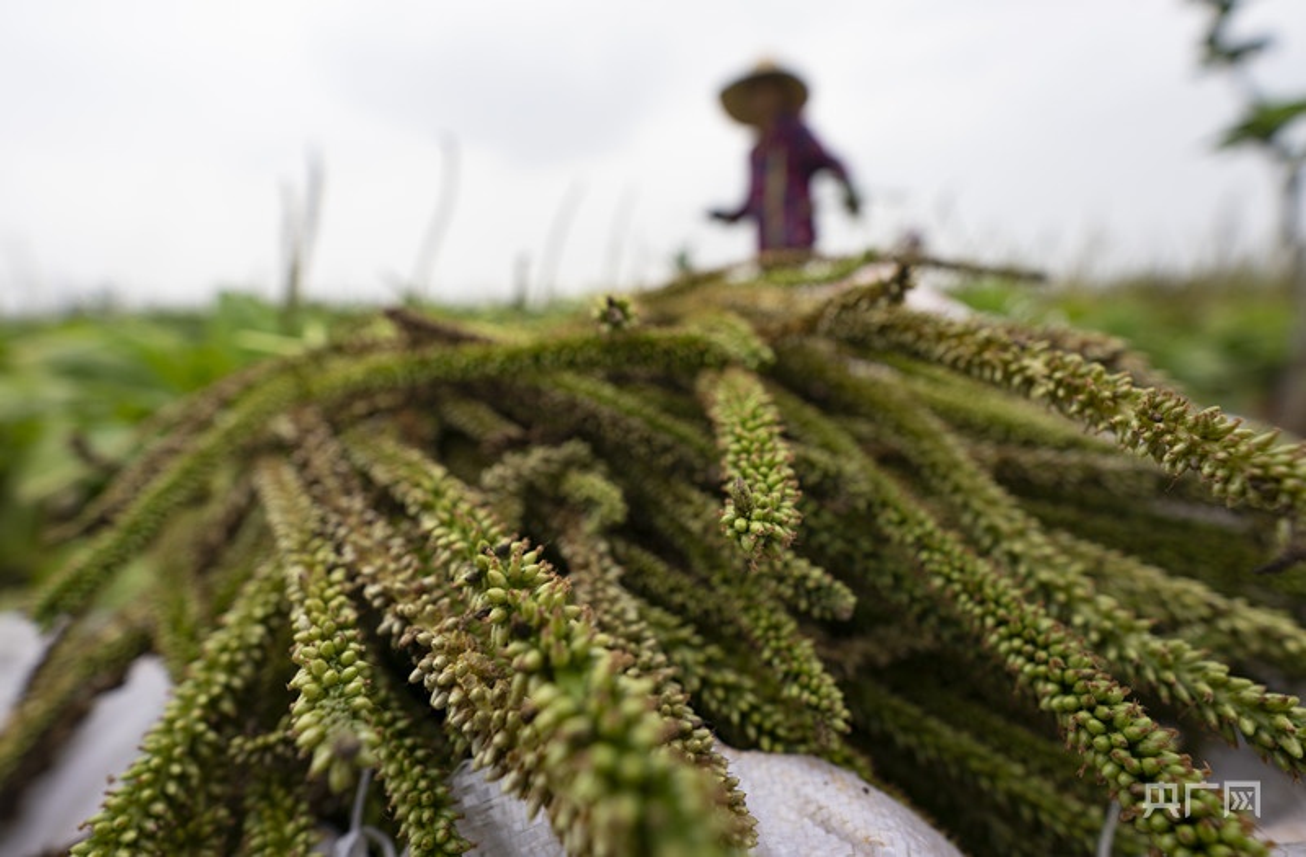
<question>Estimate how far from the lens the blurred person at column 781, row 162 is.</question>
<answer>371.1 cm</answer>
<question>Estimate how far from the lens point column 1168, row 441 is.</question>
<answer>113.7 cm</answer>
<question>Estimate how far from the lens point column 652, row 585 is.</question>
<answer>151.4 cm</answer>
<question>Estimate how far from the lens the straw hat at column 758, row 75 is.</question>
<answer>384.5 cm</answer>
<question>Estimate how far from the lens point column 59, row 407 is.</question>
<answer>300.5 cm</answer>
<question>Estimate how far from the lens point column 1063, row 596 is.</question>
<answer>133.7 cm</answer>
